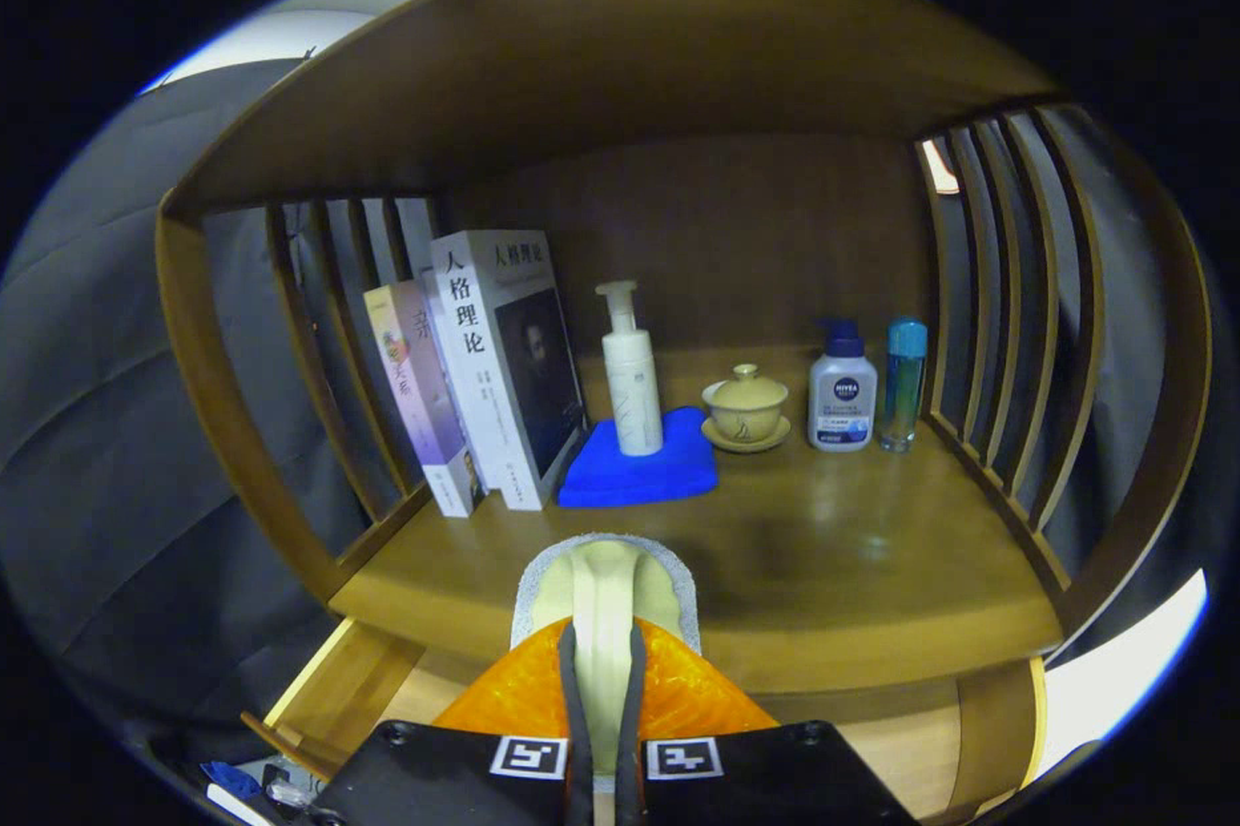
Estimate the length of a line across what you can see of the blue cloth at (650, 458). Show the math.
Physical span ≈ 13.0 cm
Opposite edges: (569, 472), (712, 448)
Span in pixels = √((712 - 569)² + (472 - 448)²) = 145 px
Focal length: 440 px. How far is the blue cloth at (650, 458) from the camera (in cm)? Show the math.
Depth = focal length · physical span / span in pixels = 440 · 13.0 / 145 = 39.4 cm
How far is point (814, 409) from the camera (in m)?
0.368
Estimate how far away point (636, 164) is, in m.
0.353
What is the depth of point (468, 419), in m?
0.346
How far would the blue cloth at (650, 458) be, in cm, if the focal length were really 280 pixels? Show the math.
Depth = focal length · physical span / span in pixels = 280 · 13.0 / 145 = 25.1 cm
